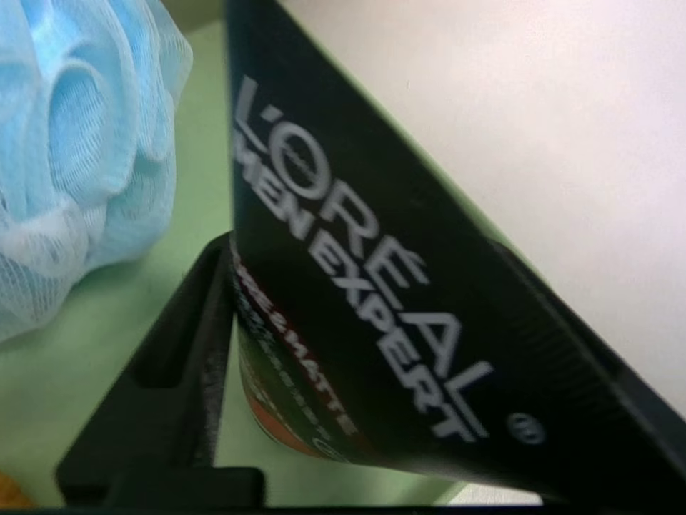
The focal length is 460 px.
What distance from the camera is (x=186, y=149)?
197 millimetres

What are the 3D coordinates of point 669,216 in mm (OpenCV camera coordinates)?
(150, -19, 219)

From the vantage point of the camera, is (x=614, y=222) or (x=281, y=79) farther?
(x=614, y=222)

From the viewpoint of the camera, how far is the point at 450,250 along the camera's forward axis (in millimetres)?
61

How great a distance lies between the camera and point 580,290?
0.641 feet

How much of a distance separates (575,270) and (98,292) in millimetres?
192

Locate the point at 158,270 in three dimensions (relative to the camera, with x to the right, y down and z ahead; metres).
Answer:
(-0.071, 0.005, 0.173)

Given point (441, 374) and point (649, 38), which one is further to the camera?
point (649, 38)

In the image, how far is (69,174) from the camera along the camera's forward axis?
10.5 centimetres

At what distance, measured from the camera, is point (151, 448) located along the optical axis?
63mm

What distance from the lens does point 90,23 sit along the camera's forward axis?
0.342 ft

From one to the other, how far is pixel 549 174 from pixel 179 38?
0.556 ft

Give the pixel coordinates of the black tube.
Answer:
[361,286]

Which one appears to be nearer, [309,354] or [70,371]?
[309,354]

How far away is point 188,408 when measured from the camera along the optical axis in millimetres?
71

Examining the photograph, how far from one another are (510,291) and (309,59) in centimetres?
4.0

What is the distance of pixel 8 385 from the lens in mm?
148

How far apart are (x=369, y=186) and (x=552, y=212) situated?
6.76 inches
